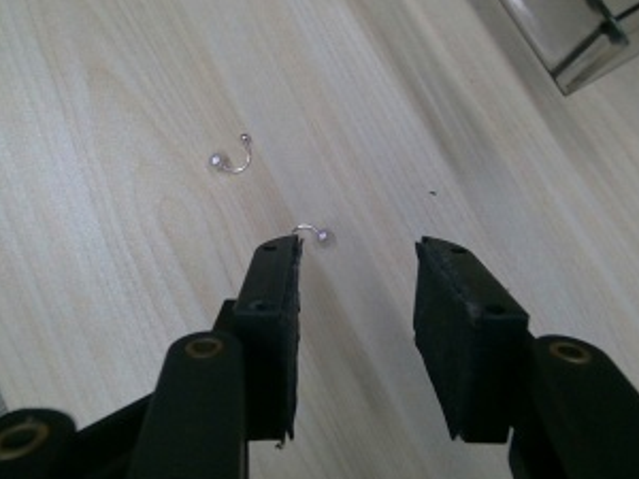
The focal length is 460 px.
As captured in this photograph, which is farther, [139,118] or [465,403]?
[139,118]

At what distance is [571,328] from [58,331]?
0.539ft

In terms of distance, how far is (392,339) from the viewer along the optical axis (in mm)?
148

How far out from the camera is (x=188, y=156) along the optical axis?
5.98 inches

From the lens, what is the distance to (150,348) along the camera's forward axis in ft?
0.473

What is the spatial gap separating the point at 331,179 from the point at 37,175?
3.78 inches

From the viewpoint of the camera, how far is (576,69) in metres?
0.120

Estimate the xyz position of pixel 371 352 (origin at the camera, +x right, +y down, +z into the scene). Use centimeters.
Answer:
(1.6, 3.6, 14.7)

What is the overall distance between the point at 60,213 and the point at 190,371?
0.359 ft

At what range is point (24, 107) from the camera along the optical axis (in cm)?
15.1

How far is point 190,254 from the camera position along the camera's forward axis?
148 mm

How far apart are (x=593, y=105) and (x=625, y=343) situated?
0.081 meters

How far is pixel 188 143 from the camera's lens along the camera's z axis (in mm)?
152

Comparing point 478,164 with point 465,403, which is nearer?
point 465,403

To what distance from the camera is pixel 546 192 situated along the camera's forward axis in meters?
0.156

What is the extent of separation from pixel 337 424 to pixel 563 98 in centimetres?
13.3

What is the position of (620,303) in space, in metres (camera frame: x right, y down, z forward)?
(0.099, 0.021, 0.153)

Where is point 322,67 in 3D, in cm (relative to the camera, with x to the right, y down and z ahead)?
(0.1, -5.9, 15.8)

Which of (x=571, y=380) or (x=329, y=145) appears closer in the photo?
(x=571, y=380)

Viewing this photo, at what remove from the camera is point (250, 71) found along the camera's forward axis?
156mm

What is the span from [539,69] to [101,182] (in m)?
0.154
